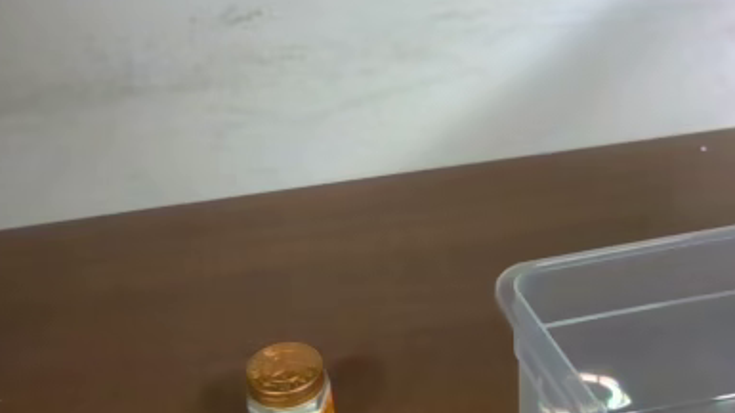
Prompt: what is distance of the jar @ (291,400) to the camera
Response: 295 millimetres.

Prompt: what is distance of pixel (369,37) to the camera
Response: 597 millimetres.

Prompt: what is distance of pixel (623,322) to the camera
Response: 295 millimetres.

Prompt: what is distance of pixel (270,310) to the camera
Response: 442 millimetres.

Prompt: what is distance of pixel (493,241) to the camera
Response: 504 millimetres.

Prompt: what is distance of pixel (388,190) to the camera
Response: 618 millimetres.

